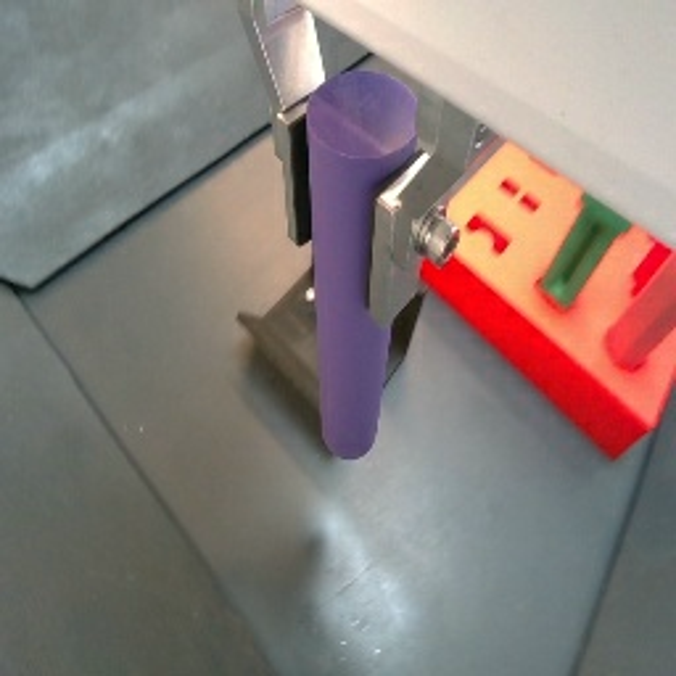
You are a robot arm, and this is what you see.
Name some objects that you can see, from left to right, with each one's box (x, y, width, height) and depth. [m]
1. black plastic holder: [238, 269, 187, 143], 0.389 m
2. red block with slots: [422, 143, 254, 316], 0.425 m
3. green plastic piece: [541, 195, 90, 114], 0.326 m

